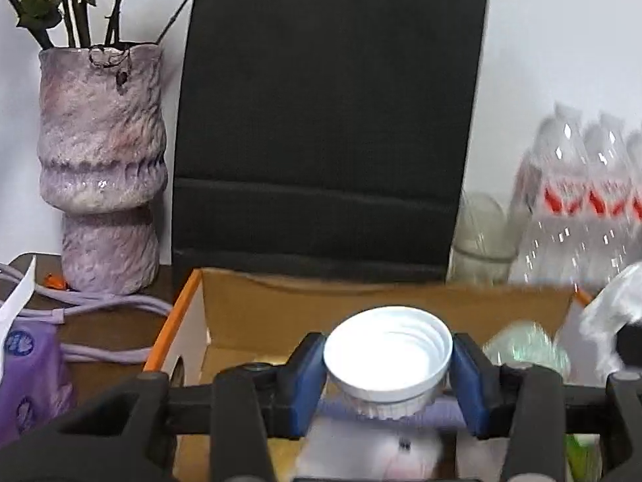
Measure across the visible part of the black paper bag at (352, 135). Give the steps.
True size ≈ 25.2 cm
Opposite edges: (177, 114), (468, 149)
Apparent size = √((468 - 177)² + (149 - 114)²) = 293 px
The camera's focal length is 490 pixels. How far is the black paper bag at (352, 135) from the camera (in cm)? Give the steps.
Distance = focal length × true size / apparent size = 490 × 25.2 / 293 = 42.1 cm
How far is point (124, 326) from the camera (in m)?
0.388
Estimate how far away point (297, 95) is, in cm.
40.0
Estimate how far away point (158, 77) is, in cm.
40.4
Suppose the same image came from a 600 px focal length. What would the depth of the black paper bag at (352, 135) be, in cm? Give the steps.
Distance = focal length × true size / apparent size = 600 × 25.2 / 293 = 51.6 cm
